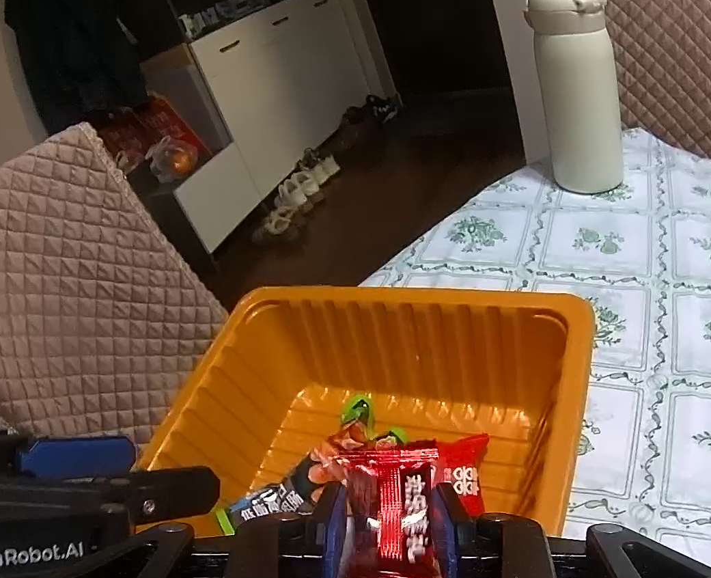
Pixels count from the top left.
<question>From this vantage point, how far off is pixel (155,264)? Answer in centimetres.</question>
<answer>78.5 cm</answer>
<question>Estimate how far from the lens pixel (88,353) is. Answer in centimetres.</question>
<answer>70.3 cm</answer>
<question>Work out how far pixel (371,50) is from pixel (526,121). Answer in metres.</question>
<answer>1.867 m</answer>
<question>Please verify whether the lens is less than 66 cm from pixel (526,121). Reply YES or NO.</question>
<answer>NO</answer>
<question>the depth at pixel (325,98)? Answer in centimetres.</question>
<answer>259.5 cm</answer>
